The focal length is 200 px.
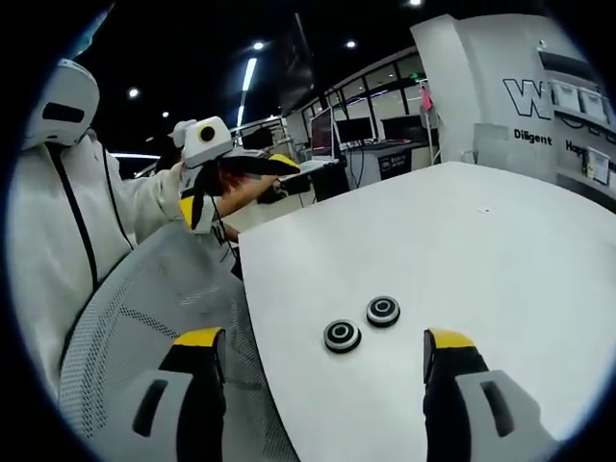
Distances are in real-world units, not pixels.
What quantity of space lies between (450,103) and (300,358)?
9.117ft

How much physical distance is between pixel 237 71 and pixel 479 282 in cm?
402.6

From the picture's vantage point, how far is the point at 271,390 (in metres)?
0.180

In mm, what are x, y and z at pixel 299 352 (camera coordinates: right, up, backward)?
(-21, -145, -223)

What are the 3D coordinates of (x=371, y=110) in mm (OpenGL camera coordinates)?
(1177, 2721, -3676)

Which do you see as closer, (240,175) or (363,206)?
(240,175)

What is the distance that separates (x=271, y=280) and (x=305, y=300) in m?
0.100

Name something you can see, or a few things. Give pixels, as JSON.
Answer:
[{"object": "mesh chair", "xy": [155, 290]}]

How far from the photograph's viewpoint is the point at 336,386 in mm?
173

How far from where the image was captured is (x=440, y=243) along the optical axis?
339 mm

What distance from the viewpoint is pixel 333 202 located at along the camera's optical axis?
0.693 m

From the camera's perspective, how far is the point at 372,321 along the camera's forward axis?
229 millimetres

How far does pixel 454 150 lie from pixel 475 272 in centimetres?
248.2

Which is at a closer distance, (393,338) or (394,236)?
(393,338)

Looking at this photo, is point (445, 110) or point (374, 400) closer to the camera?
point (374, 400)

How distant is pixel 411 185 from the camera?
68.3 cm

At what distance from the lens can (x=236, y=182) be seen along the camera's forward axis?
302 millimetres

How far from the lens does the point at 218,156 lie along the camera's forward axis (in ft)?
0.865
